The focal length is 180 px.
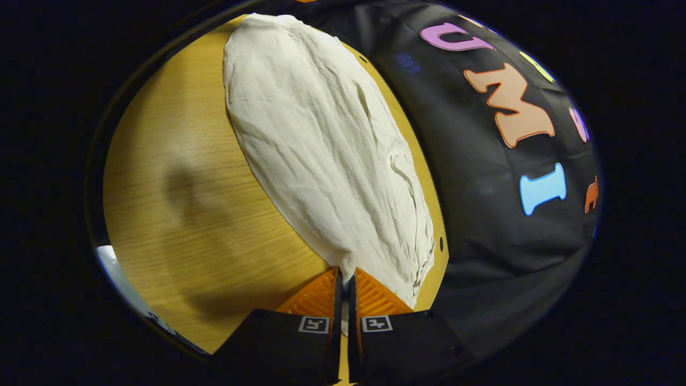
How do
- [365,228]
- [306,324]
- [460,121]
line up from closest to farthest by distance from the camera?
[306,324] → [365,228] → [460,121]

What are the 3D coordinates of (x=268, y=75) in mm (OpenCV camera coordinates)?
(-72, -132, 112)

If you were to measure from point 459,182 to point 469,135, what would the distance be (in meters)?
0.220

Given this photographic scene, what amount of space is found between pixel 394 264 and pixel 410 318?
0.483 feet

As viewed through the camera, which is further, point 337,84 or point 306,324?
point 337,84

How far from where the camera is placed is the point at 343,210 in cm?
15.0

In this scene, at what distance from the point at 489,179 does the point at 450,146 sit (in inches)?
8.65

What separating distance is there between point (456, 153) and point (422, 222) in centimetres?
42.9

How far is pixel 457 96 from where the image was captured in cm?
44.8

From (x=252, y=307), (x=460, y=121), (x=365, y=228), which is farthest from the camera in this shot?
(x=460, y=121)

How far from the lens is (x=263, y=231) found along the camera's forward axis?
102 mm

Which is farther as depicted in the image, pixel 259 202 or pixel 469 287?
pixel 469 287

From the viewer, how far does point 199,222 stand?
0.232ft

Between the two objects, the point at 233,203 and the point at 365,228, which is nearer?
the point at 233,203

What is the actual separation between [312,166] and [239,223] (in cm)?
7.4

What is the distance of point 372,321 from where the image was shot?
0.198 ft

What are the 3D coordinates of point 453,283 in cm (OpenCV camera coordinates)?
(57.6, 51.5, 65.8)

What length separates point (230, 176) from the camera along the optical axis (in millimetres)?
91

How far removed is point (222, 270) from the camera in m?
0.073

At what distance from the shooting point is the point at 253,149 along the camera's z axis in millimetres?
104

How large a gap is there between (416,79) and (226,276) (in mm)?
851

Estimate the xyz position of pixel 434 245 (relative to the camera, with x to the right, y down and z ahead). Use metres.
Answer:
(0.220, 0.131, 0.360)

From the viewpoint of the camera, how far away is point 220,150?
87 mm
